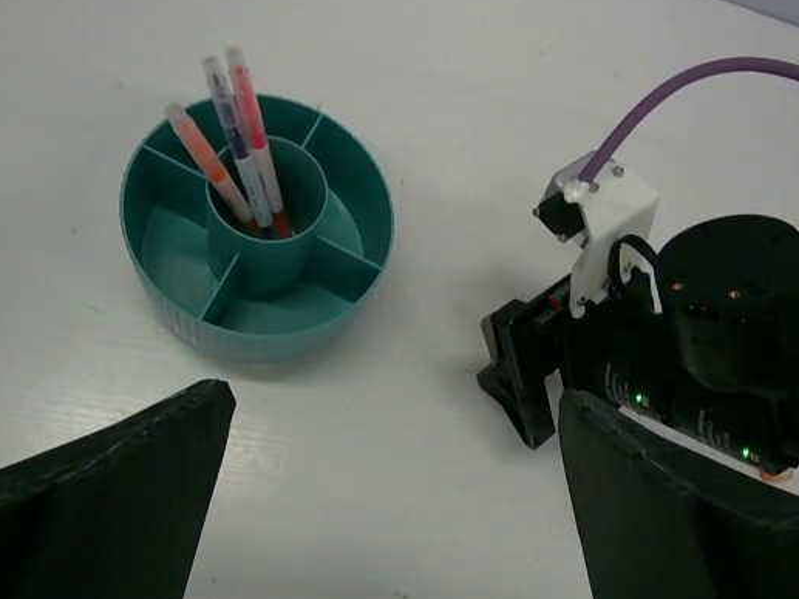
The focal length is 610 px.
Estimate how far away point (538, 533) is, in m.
0.430
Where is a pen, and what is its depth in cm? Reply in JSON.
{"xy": [249, 107], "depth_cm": 29.1}
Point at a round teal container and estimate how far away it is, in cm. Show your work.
Pixel: (246, 297)
Opposite edges: (135, 264), (390, 196)
Apparent span = sqrt((390 - 135)**2 + (264 - 196)**2) = 264 px
True span ~ 15.8 cm
Distance = focal length * true span / apparent span = 610 * 15.8 / 264 = 36.5 cm
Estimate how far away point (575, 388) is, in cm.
35.1
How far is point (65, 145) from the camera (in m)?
0.405
